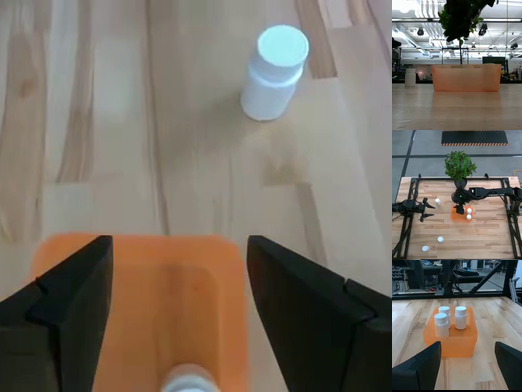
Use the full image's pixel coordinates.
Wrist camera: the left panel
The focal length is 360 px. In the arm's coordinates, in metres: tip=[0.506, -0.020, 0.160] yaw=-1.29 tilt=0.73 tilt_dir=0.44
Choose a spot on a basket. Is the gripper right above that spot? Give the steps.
Basket: at (134, 271)
Spot straight below the gripper: (199, 300)
Error right in the picture ≈ -0.049 m
Error up in the picture ≈ 0.021 m
Picture right, in the arm's axes = (cos(yaw), sin(yaw)) = (cos(-1.29), sin(-1.29)) = (0.277, -0.961)
Picture up, in the arm's axes = (-sin(yaw), cos(yaw)) = (0.961, 0.277)
Move = error right × picture right + error up × picture up = -0.049 × (0.277, -0.961) + 0.021 × (0.961, 0.277) = (0.007, 0.053) m
Goal = tip + move = (0.506, -0.020) + (0.007, 0.053) = (0.513, 0.033) m
Length of the move = √(0.007² + 0.053²) = 0.053 m
Lined up (within 0.02 m)? 0.053 ≥ 0.02, so no
